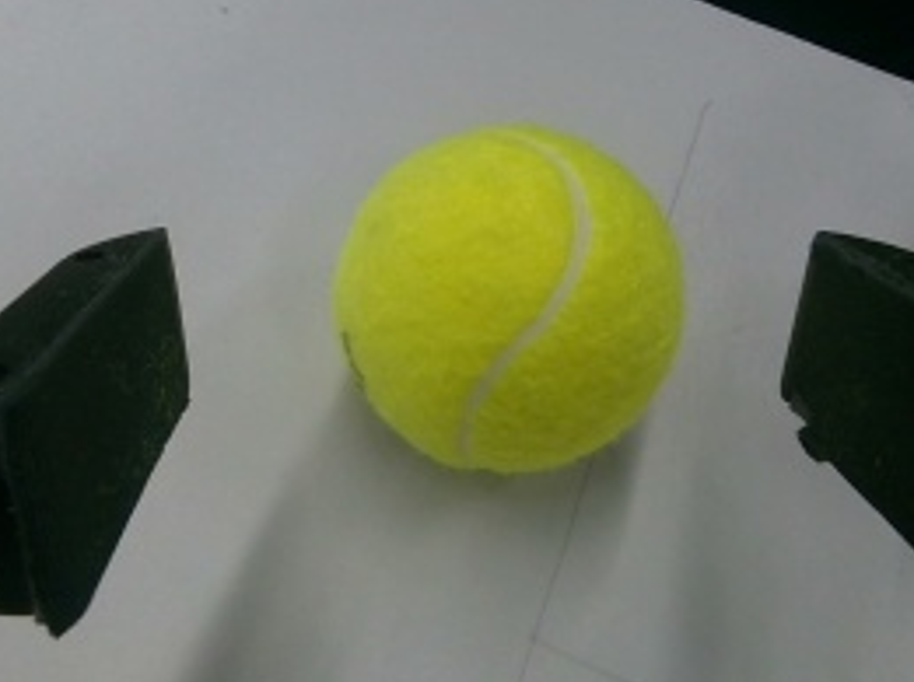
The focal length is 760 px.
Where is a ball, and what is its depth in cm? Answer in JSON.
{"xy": [509, 320], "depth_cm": 11.7}
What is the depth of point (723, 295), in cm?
20.9
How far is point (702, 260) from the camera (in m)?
0.21
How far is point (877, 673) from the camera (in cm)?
15.7
